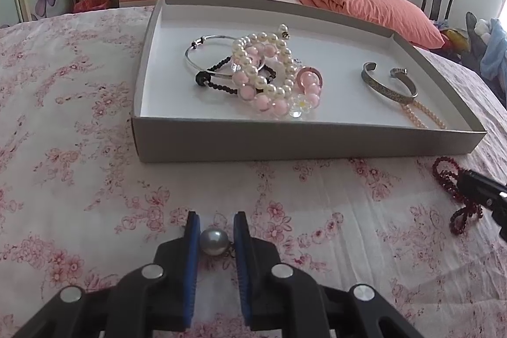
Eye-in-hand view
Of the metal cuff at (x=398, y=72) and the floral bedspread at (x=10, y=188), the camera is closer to the floral bedspread.
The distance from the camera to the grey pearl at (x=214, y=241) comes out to 4.6 inches.
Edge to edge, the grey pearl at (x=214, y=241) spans 0.5 inches.
